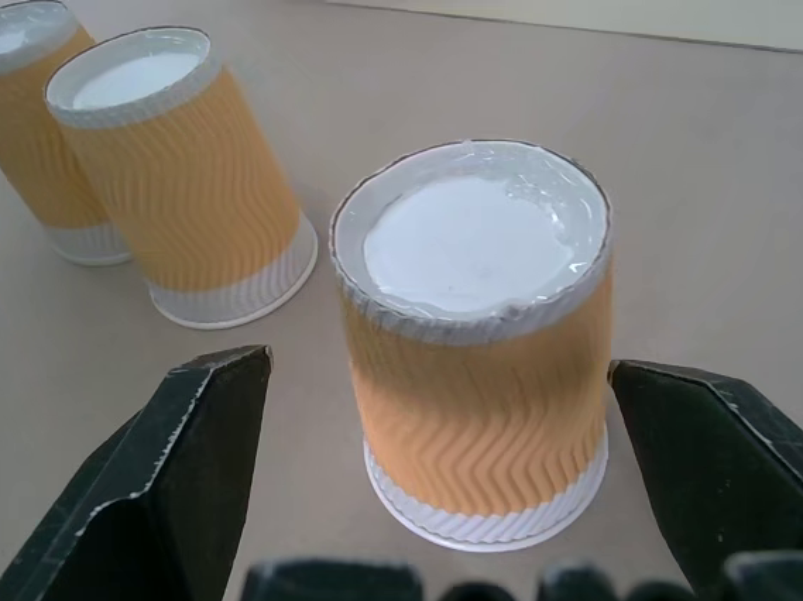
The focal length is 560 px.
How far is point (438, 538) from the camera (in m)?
0.147
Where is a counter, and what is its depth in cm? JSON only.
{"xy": [747, 182], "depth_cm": 22.2}
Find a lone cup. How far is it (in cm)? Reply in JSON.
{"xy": [476, 339], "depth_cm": 9.9}
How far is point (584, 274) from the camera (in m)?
0.097
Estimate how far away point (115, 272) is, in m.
0.238
